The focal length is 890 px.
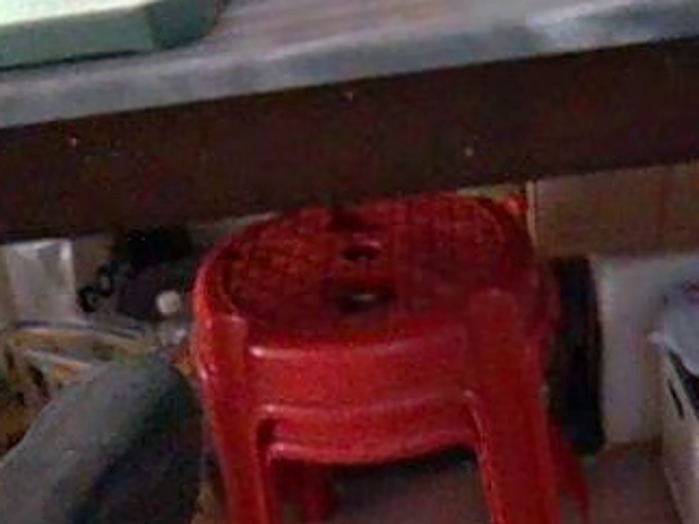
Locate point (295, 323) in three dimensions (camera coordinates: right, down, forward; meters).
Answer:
(-0.042, 0.049, 0.689)

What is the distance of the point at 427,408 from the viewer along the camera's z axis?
0.664 meters

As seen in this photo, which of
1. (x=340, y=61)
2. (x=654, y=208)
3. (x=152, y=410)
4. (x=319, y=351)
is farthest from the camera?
(x=654, y=208)

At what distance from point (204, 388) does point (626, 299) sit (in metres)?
0.508

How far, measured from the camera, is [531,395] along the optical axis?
0.686 meters

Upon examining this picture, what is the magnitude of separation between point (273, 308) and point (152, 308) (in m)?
0.349

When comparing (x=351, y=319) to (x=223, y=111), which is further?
(x=351, y=319)

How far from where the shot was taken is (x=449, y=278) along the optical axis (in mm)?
702

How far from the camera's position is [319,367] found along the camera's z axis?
66.4cm

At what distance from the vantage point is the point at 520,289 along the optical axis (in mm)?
685

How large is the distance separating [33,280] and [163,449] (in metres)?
1.040

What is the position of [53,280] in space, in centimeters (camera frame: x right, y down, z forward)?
(-34.4, 2.4, 105.3)

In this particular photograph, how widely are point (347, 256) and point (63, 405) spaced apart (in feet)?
2.233

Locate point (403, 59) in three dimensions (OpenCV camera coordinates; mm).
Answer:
(25, -90, 402)

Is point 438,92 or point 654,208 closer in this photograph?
point 438,92

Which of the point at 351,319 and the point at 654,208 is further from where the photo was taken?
the point at 654,208

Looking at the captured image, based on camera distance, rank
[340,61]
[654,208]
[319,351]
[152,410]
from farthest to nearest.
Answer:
[654,208], [319,351], [340,61], [152,410]

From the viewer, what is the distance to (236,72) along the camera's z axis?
1.362ft

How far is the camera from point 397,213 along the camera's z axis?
2.649 ft

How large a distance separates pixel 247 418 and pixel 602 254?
497 mm

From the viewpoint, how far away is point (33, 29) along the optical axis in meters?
0.440

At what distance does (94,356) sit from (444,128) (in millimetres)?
610

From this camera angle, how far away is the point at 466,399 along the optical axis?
0.668 m
